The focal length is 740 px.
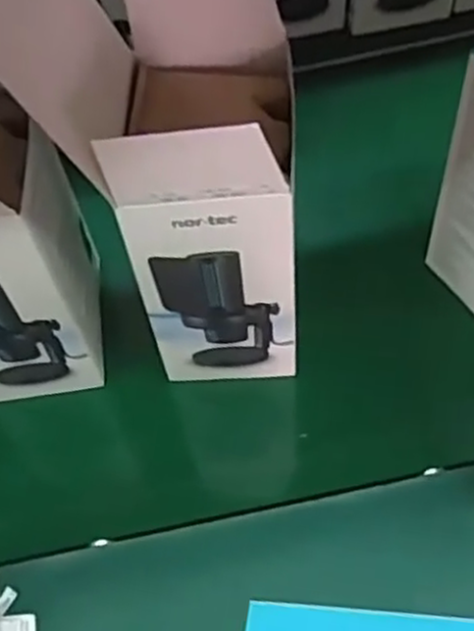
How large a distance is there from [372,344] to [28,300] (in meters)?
0.429

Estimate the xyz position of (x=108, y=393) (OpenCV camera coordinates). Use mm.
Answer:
(-132, 80, 757)

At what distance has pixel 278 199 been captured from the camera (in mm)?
481

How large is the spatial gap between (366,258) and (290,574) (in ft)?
1.309

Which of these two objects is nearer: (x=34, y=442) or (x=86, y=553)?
(x=86, y=553)

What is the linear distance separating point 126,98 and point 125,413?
353 millimetres

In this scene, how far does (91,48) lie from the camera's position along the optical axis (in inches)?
18.99

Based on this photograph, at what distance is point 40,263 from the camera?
530 millimetres

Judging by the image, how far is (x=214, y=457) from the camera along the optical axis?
32.07 inches

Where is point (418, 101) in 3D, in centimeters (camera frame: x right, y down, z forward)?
(19.1, -22.3, 82.1)

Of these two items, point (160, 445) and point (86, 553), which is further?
point (160, 445)

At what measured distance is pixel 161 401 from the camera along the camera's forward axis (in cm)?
77.4

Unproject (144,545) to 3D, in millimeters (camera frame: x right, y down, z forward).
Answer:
(-76, 190, 596)

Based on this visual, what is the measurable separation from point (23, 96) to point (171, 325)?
0.225 metres

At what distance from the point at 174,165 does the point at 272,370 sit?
249 mm

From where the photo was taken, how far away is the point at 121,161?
441 millimetres

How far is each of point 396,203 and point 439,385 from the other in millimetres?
208

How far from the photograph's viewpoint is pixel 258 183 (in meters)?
0.466

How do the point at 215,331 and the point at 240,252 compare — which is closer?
the point at 240,252

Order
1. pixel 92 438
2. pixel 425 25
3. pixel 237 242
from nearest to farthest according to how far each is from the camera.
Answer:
pixel 237 242, pixel 92 438, pixel 425 25

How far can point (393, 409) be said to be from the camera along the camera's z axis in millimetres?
831

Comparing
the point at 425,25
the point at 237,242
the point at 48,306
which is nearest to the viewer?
the point at 237,242

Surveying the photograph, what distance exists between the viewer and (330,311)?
878mm
